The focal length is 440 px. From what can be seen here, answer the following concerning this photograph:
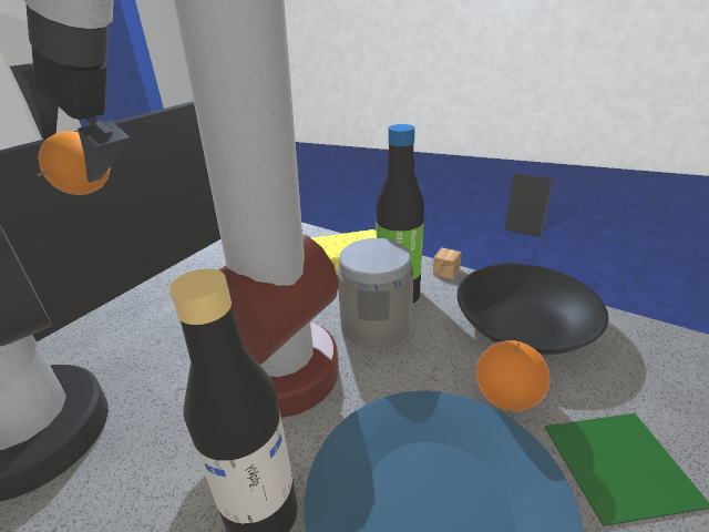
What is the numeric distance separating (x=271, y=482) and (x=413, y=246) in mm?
325

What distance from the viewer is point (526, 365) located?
1.343 feet

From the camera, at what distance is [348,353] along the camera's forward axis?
520mm

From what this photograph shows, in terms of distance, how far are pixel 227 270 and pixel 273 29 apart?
197mm

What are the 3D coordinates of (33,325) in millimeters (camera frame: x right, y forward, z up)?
(-261, 356, -48)

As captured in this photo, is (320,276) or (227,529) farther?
(320,276)

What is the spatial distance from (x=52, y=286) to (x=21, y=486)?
0.370m

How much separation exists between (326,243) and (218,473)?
424mm

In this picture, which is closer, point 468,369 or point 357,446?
point 357,446

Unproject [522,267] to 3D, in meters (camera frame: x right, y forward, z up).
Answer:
(0.228, 0.594, -0.002)

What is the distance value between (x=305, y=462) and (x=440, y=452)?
0.407ft

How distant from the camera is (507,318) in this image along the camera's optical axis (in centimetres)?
55.5

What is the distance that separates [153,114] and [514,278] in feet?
2.059

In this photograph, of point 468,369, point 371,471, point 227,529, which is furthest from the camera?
point 468,369

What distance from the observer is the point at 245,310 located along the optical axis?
0.375 metres

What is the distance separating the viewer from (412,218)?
52.4 cm

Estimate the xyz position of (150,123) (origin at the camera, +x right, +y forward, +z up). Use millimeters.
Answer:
(-339, 725, 236)

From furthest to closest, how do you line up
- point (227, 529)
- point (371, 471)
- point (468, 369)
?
point (468, 369) → point (371, 471) → point (227, 529)

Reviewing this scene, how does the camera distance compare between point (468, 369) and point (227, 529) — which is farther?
point (468, 369)

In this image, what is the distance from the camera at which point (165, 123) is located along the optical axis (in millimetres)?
749

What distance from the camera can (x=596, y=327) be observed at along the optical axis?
0.498m

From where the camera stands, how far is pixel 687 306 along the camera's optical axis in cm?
168.1

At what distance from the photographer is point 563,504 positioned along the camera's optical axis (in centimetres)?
34.0
